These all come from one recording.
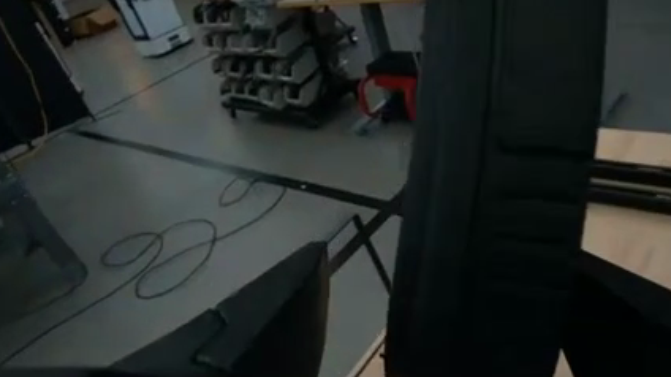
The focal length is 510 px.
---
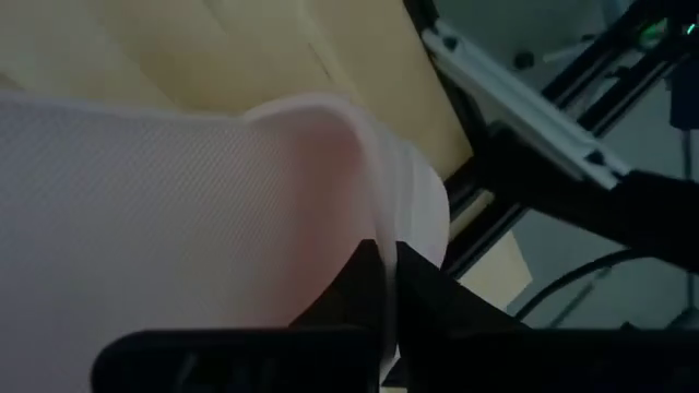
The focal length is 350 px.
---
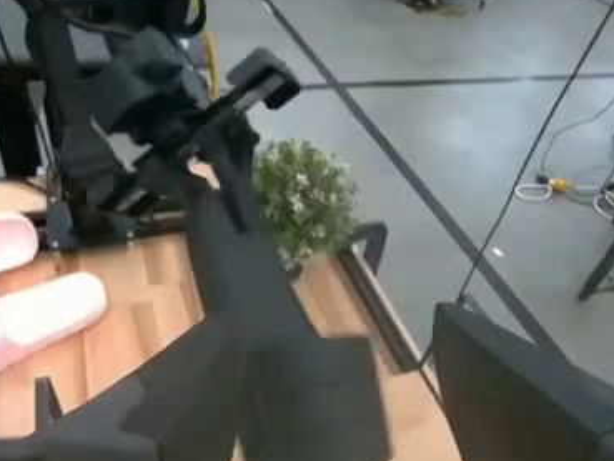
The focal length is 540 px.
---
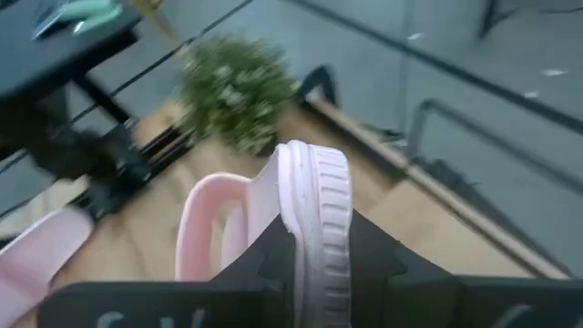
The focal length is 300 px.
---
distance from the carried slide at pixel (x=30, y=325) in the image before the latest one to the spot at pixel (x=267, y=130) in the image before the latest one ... 2.22 m.
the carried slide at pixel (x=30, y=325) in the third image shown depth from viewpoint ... 0.66 m.
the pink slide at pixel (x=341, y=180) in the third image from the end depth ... 0.17 m.
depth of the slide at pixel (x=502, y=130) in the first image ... 0.07 m.
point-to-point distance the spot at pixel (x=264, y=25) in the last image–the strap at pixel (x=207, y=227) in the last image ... 2.45 m.
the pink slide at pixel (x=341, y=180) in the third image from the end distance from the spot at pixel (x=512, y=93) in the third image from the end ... 0.14 m.
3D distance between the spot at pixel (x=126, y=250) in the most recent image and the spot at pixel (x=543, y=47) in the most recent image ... 2.01 m.
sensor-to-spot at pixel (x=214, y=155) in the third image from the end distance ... 0.18 m.
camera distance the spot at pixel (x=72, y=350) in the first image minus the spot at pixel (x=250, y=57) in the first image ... -1.35 m.
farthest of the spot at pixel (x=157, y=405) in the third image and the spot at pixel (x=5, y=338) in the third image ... The spot at pixel (x=5, y=338) in the third image.
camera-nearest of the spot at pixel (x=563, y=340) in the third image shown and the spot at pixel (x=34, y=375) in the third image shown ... The spot at pixel (x=34, y=375) in the third image shown.
